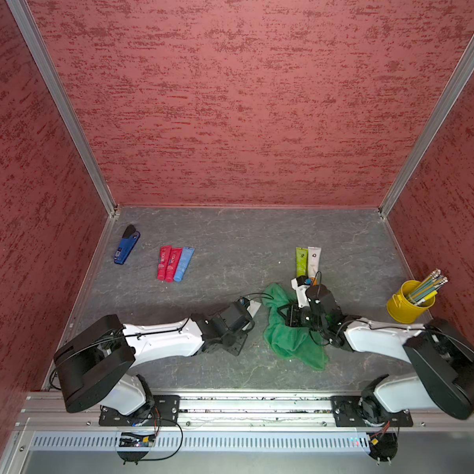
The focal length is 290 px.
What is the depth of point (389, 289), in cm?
99.7
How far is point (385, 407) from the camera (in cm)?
62.8
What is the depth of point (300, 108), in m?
0.920
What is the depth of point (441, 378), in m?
0.437
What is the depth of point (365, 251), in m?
1.100
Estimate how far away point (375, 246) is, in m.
1.117
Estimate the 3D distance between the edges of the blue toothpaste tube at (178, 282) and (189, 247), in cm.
14.7
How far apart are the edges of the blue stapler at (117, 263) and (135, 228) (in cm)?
14.9
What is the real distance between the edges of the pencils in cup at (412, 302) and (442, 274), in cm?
11.6
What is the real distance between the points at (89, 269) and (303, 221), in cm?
87.3
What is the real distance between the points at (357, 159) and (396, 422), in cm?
83.9
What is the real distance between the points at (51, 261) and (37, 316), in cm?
16.1
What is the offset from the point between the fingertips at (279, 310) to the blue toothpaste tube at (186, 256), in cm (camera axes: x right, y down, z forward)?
-32.1, -16.3, 14.6
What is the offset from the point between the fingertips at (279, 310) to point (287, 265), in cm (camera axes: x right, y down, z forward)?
5.2, -12.9, 14.1
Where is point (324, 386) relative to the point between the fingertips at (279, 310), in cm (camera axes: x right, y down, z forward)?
10.9, 18.2, -11.1
